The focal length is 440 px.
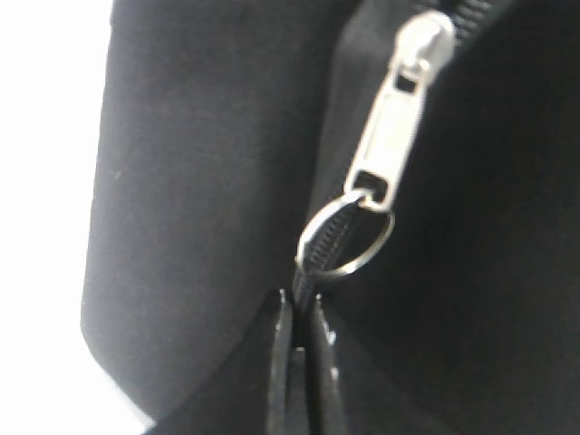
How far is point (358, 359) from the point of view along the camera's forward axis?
0.276 feet

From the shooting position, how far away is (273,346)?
0.288 ft

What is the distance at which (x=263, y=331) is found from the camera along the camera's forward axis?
0.093m

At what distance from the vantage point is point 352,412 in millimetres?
67

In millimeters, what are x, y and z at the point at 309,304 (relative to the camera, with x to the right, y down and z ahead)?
(4, 24, 108)

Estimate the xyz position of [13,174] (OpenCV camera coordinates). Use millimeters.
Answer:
(-144, -16, 232)

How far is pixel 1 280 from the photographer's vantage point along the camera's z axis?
189 millimetres

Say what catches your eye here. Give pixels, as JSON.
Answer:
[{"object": "zipper", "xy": [394, 128]}]

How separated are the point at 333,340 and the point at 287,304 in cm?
2.0

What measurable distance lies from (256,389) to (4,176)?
0.705 ft

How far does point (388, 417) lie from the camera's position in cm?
6.6

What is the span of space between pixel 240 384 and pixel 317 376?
0.063 ft

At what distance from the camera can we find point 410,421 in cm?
6.4

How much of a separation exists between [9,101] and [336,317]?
26.6 cm

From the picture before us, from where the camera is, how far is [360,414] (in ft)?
0.217
